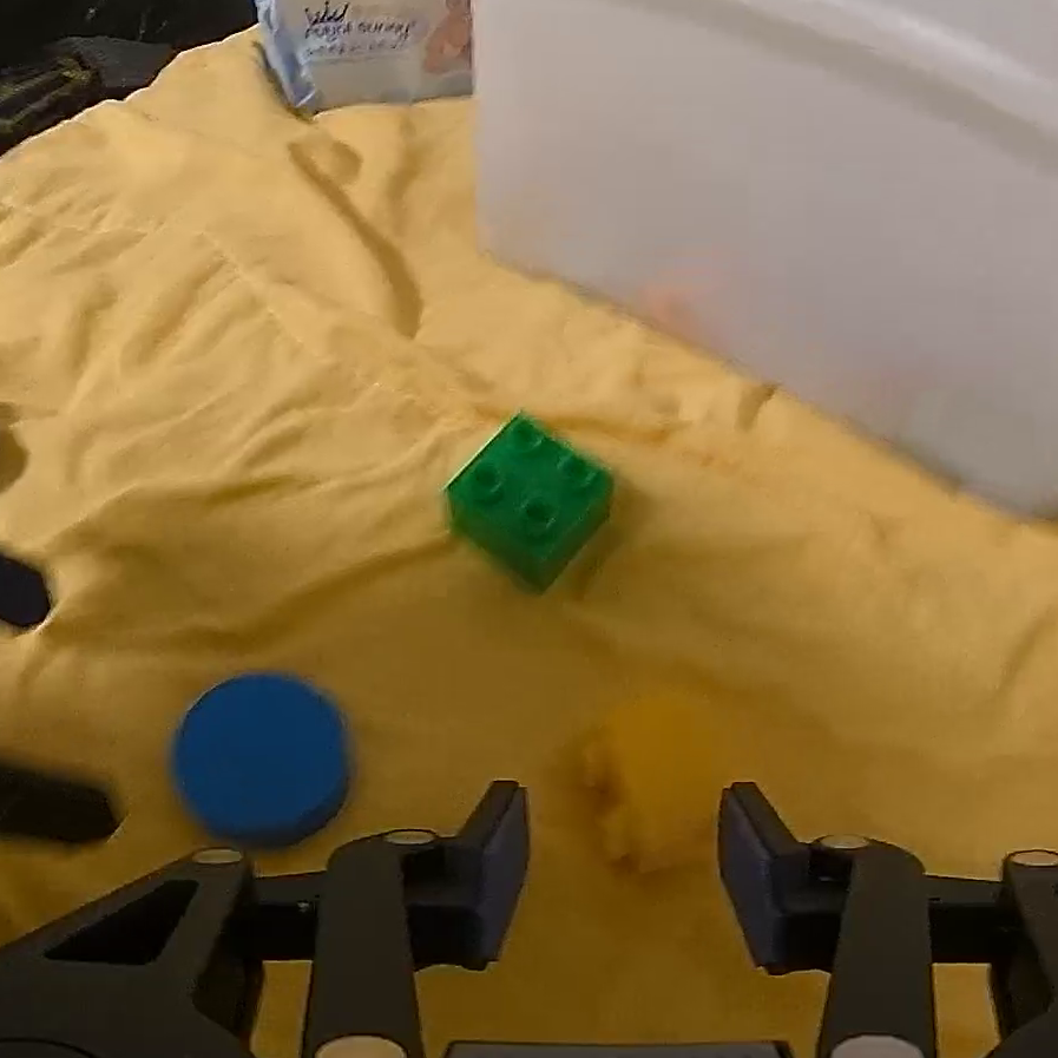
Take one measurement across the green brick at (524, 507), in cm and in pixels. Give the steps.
Real size ~ 3.4 cm
Opposite edges: (485, 557), (573, 447)
Size in pixels = sqrt((573 - 485)**2 + (557 - 447)**2) = 141 px
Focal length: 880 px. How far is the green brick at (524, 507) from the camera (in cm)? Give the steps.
Depth = focal length * real size / size in pixels = 880 * 3.4 / 141 = 21.2 cm
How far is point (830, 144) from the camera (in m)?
0.208
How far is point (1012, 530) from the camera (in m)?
0.258
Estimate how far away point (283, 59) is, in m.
0.331
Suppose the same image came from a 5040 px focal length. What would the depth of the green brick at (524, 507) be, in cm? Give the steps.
Depth = focal length * real size / size in pixels = 5040 * 3.4 / 141 = 121.5 cm
